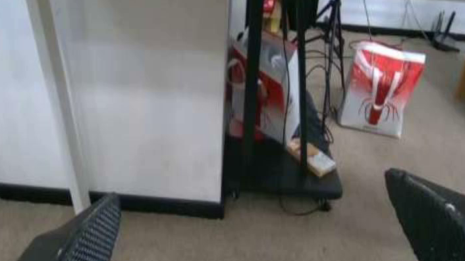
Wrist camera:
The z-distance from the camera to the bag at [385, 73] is 1.4 metres.
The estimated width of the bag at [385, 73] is 0.3 metres.
